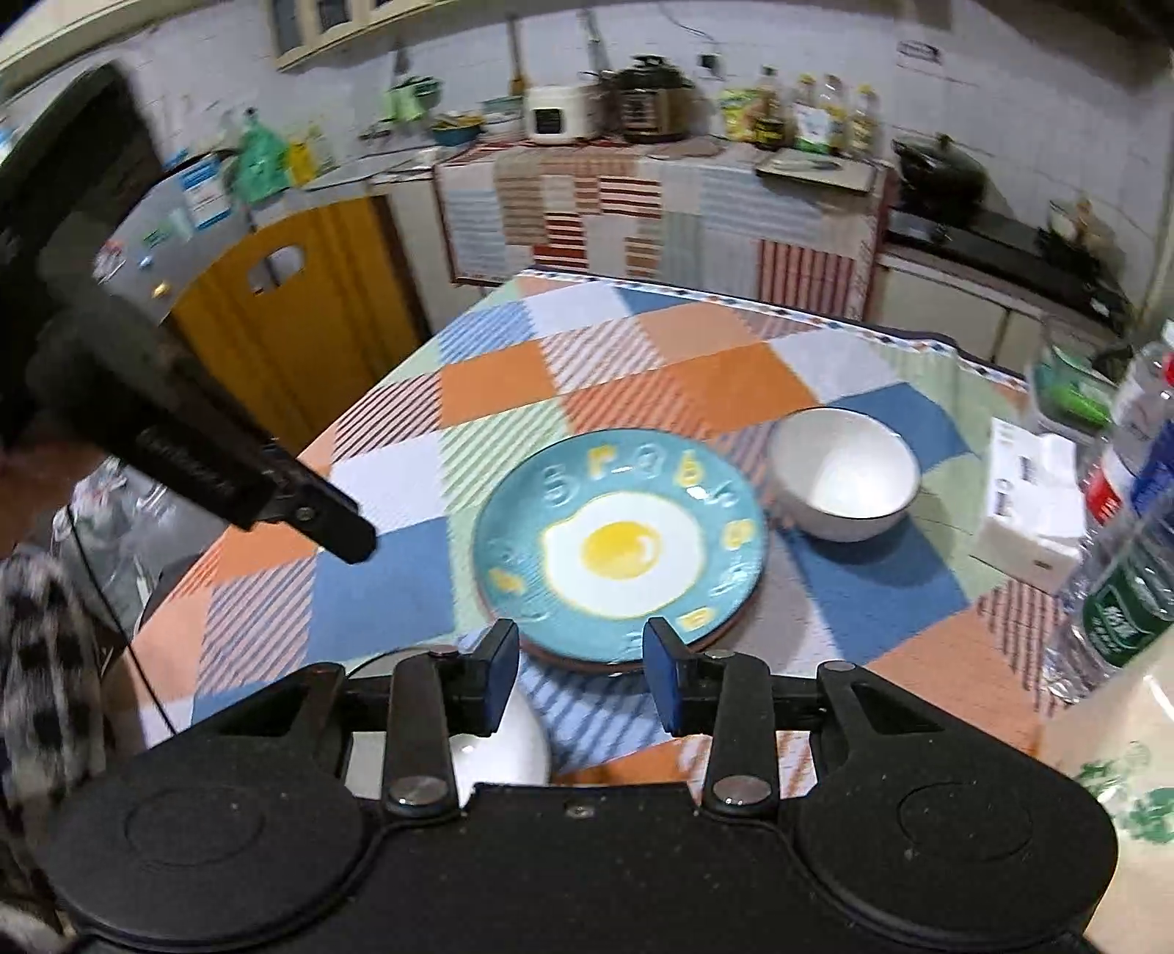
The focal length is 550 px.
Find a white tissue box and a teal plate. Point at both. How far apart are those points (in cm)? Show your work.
White tissue box: at (1029, 534), depth ~ 29.8 cm
Teal plate: at (609, 531), depth ~ 38.8 cm
Gap in the image plane ~ 30.7 cm
Depth gap = 38.8 - 29.8 = 9.0 cm
Total distance = sqrt(gap in the image plane**2 + depth gap**2) = sqrt(30.7**2 + 9.0**2) = 32.0 cm
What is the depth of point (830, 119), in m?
1.09
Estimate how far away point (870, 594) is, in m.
0.35
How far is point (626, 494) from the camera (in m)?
0.41
